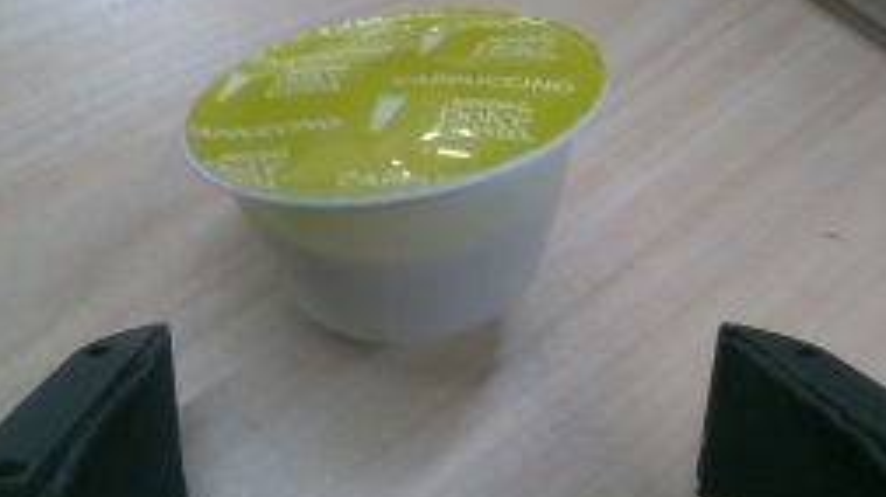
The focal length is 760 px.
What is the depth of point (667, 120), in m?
0.149
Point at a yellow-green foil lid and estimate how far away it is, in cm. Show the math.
Position in the image: (386, 106)
Edge pixels: (186, 144), (603, 68)
Span in the image = sqrt((603 - 186)^2 + (144 - 68)^2) = 424 px
Actual span: about 5.2 cm
Distance from the camera = focal length * actual span / span in the image = 760 * 5.2 / 424 = 9.3 cm
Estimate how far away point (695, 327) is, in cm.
12.7
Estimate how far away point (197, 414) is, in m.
0.112
